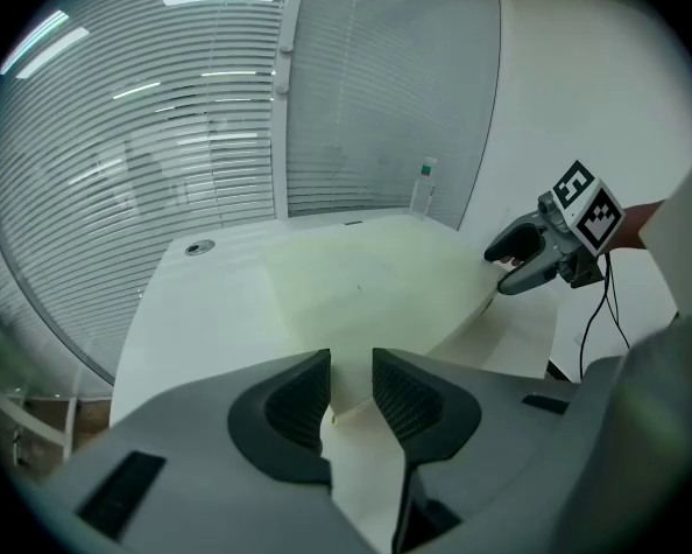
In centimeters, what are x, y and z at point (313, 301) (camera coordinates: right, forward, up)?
(-2.6, 14.1, -2.0)

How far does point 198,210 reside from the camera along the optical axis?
1.156 ft

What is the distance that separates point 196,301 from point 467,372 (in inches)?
12.28

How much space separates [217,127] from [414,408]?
21.31 inches

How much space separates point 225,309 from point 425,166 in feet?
2.04

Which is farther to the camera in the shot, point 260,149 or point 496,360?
point 260,149

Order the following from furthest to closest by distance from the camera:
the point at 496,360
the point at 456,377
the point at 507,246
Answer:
the point at 507,246 > the point at 496,360 > the point at 456,377

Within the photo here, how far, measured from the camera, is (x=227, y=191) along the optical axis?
1.204ft

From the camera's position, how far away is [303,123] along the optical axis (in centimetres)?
34.9

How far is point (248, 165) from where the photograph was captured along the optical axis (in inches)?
13.95

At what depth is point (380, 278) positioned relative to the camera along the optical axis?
0.534 feet

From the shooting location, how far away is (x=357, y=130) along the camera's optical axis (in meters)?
0.42

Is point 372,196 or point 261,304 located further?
point 372,196

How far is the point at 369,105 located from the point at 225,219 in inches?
20.74

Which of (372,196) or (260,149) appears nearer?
(260,149)

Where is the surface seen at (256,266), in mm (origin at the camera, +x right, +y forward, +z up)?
(-157, 292, 18)

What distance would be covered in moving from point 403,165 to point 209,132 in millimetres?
617

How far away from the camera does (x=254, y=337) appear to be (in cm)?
19.2

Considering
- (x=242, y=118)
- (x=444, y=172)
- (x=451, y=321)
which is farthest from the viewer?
(x=444, y=172)

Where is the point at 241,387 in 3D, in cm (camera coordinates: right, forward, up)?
(-3.8, 5.3, -4.0)

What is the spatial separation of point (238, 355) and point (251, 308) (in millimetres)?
69

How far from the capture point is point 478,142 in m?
0.69

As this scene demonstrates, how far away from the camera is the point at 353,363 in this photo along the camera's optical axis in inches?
4.51
